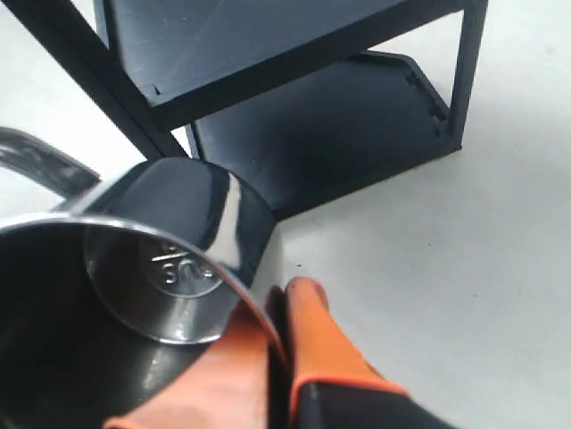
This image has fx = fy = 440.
Between the spot at pixel (533, 89) and the spot at pixel (315, 390), the one that lies farther from the camera is the spot at pixel (533, 89).
Between the spot at pixel (128, 292) and the spot at pixel (445, 64), the one that lies farther from the camera is the spot at pixel (445, 64).
Between the spot at pixel (211, 62) and the spot at pixel (50, 273), the one that lies farther from the camera is the spot at pixel (211, 62).
In camera coordinates, the spot at pixel (75, 376) has a depth of 13 cm.
Between the spot at pixel (211, 62) and the spot at pixel (75, 376), the distance is 18 cm.
